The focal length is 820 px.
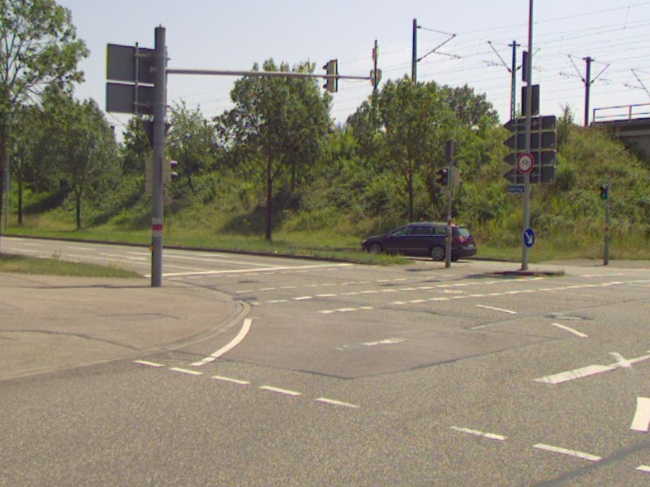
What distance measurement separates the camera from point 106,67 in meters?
19.1

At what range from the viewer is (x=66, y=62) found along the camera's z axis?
2519 cm

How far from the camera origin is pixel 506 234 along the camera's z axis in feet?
142

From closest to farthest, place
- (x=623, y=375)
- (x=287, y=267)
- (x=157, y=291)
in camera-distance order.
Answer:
1. (x=623, y=375)
2. (x=157, y=291)
3. (x=287, y=267)

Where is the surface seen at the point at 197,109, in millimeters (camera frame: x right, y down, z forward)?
(-11117, -11230, 70355)

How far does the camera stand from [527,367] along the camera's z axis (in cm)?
945

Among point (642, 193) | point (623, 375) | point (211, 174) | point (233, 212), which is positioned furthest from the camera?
point (211, 174)

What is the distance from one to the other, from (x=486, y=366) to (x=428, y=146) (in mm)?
32000

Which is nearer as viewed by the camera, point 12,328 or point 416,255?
point 12,328

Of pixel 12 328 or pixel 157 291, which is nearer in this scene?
pixel 12 328

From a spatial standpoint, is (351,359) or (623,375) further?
(351,359)

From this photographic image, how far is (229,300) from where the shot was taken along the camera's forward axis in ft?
54.6

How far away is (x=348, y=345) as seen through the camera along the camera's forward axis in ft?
35.0

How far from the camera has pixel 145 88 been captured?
1980 cm

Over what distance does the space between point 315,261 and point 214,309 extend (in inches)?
563

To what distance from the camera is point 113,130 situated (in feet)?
214

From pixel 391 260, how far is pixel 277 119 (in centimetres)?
1959

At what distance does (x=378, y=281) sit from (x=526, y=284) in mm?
3567

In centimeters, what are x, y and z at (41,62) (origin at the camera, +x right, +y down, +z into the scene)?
(-869, -535, 2413)

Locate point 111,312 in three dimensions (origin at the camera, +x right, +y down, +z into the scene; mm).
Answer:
(-3609, 1130, 13523)

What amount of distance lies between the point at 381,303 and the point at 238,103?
31.3 metres

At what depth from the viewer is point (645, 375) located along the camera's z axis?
29.9ft

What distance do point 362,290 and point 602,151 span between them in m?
31.7
